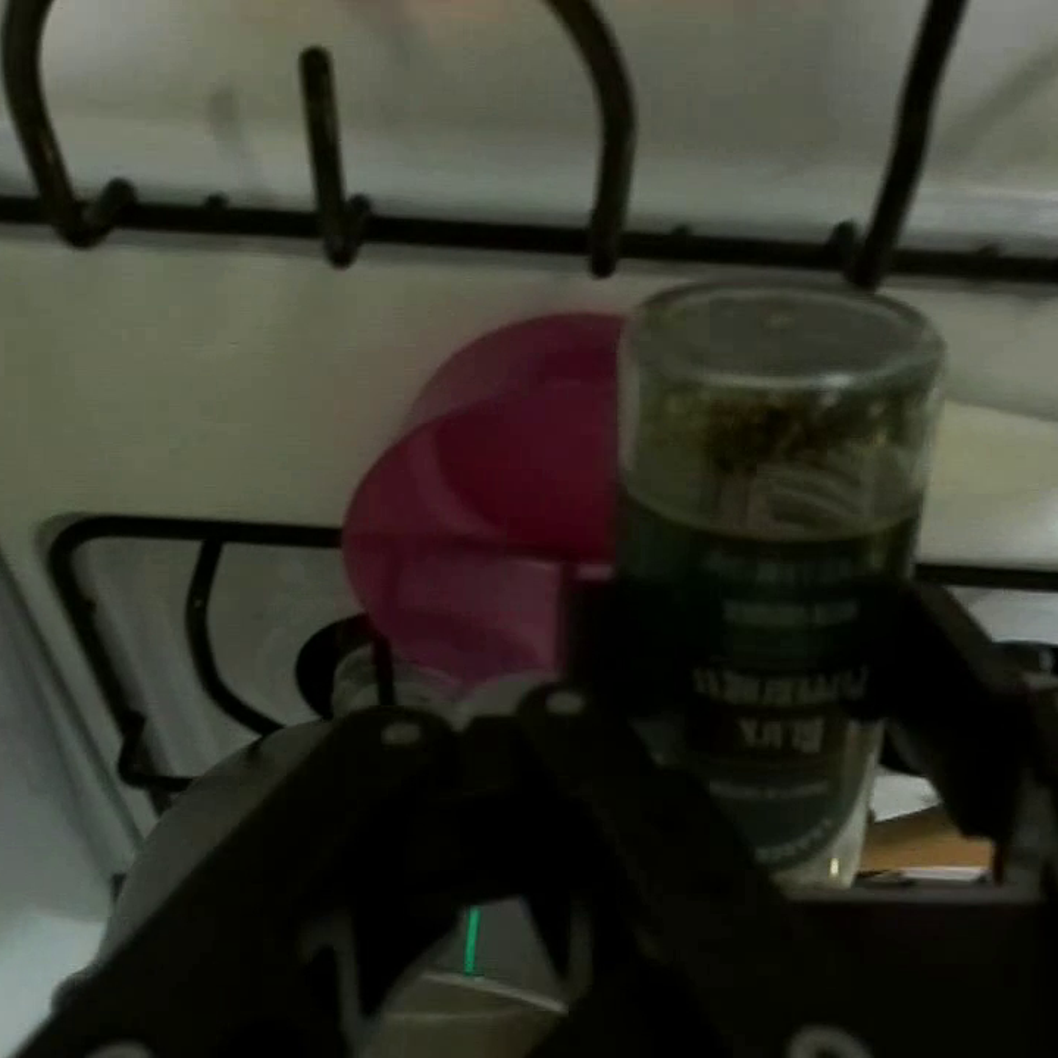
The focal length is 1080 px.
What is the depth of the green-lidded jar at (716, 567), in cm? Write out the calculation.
True size ≈ 3.9 cm
Edge pixels: (618, 552), (895, 595)
Apparent size = √((895 - 618)² + (595 - 552)²) = 280 px
Distance from the camera = focal length × true size / apparent size = 1080 × 3.9 / 280 = 15.0 cm
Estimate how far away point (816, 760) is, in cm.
15.6
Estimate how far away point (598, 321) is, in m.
0.27
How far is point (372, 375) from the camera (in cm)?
28.9
